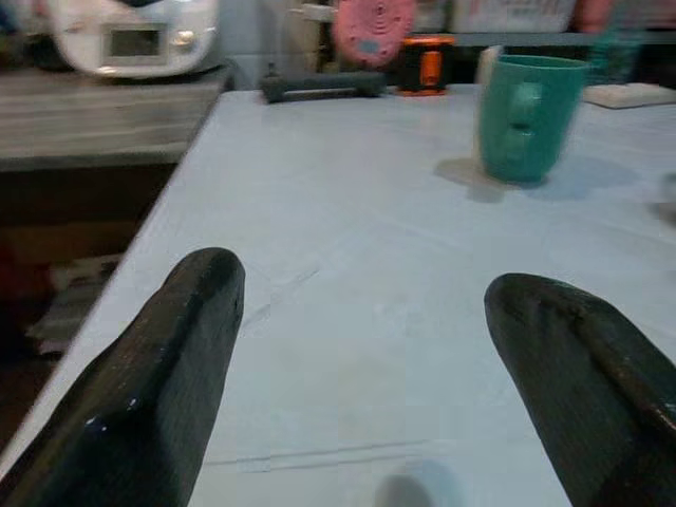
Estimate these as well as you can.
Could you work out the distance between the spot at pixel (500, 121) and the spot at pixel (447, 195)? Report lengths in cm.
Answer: About 7.1 cm.
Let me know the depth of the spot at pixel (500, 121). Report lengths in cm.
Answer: About 34.1 cm.
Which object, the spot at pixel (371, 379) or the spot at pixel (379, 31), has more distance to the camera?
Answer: The spot at pixel (379, 31).
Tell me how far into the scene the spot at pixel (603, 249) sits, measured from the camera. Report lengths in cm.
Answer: About 27.7 cm.
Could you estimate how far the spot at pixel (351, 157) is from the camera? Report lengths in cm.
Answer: About 43.3 cm.
